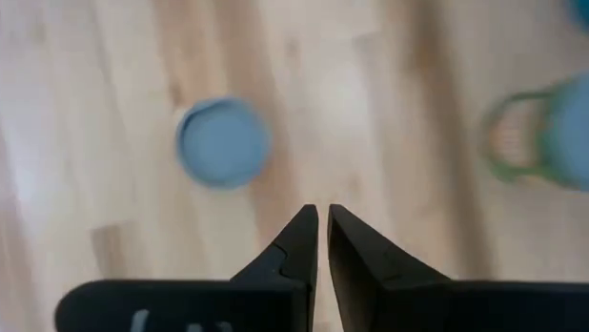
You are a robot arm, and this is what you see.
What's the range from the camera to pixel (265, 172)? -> That's 9.9 inches.
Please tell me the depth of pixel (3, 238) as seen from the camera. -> 9.8 inches from the camera.
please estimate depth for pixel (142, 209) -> I'd say 9.9 inches.
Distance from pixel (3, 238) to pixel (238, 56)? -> Approximately 9.6 inches.
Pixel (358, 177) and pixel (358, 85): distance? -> Around 3.0 inches, point to point.
